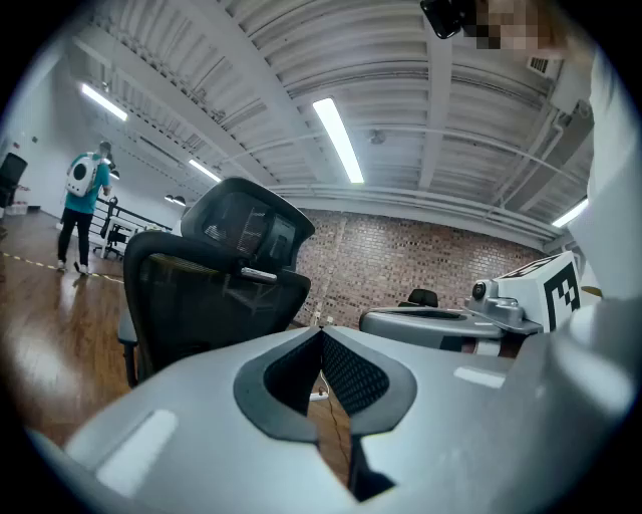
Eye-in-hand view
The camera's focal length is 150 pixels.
Depth to pixel column 393, row 141, please.
1.66 m.
Depth to pixel column 338, row 147, please.
1.43 m.
Depth to pixel column 289, row 132, please.
1.69 m.
Depth to pixel column 430, row 216, please.
2.26 m.
Depth to pixel column 336, row 281, please.
2.66 m.
Depth to pixel column 261, row 217, please.
0.34 m.
Say the depth of pixel column 405, row 149.
1.70 m.
Estimate how far pixel column 289, row 132 lies from pixel column 405, row 149 in the physical scene.
1.63 m.
